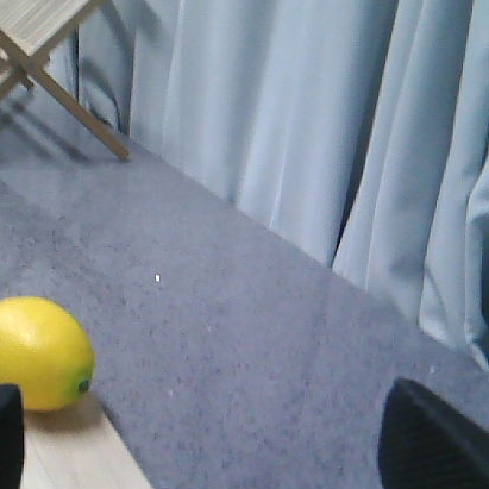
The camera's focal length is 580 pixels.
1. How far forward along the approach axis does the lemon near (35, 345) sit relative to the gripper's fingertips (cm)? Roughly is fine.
20 centimetres.
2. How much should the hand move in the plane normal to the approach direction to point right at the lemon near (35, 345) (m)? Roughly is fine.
Left by 0.10 metres / down by 0.09 metres.
